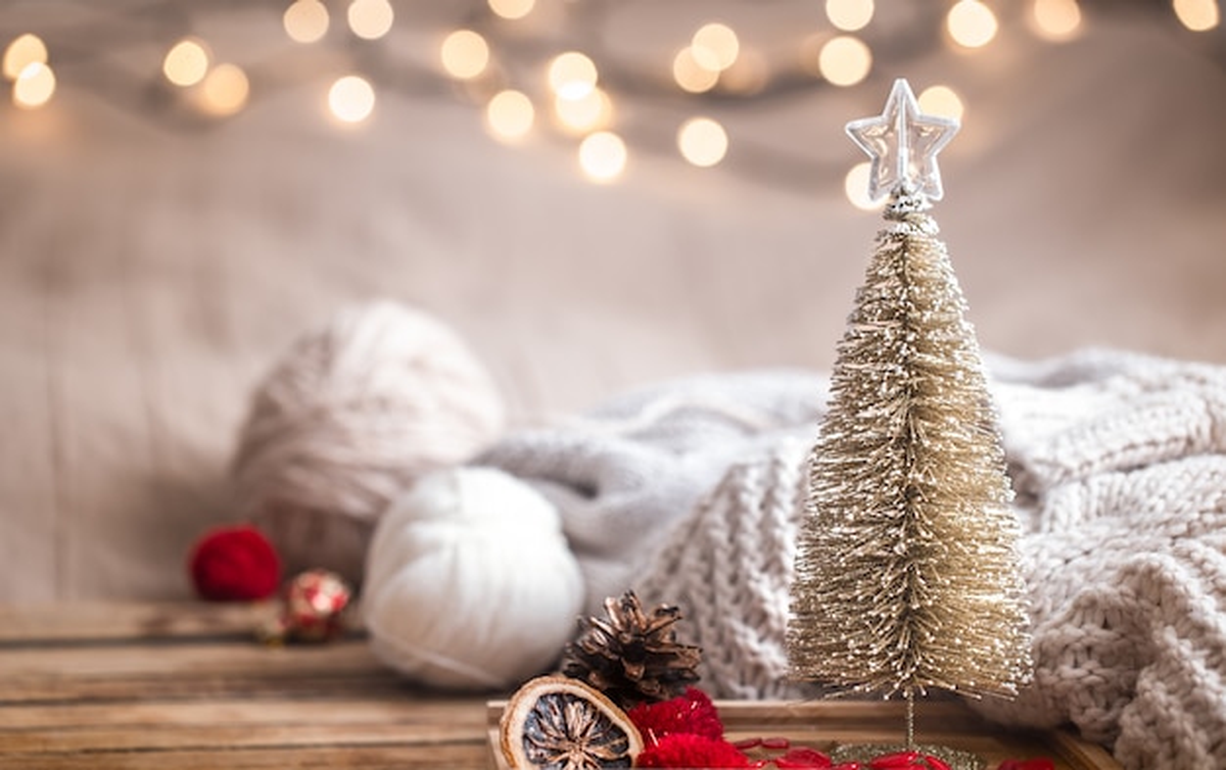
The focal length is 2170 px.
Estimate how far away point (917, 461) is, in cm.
68.7
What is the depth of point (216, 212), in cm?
132.8
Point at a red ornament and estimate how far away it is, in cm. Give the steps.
Location: (234, 565)
Edge pixels: (188, 563), (279, 569)
Span in pixels = √((279 − 188)² + (569 − 563)²) = 91 px
True span ≈ 4.4 cm
Depth = focal length × true span ÷ span in pixels = 2170 × 4.4 ÷ 91 = 104.9 cm
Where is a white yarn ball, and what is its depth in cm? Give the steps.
Location: (357, 430)
Edge pixels: (261, 528), (453, 334)
Span in pixels = √((453 − 261)² + (528 − 334)²) = 273 px
True span ≈ 13.8 cm
Depth = focal length × true span ÷ span in pixels = 2170 × 13.8 ÷ 273 = 109.7 cm
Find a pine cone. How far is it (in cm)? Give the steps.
Location: (633, 653)
Edge pixels: (566, 645), (698, 663)
Span in pixels = √((698 − 566)² + (663 − 645)²) = 133 px
True span ≈ 4.5 cm
Depth = focal length × true span ÷ span in pixels = 2170 × 4.5 ÷ 133 = 73.4 cm
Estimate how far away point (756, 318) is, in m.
1.384
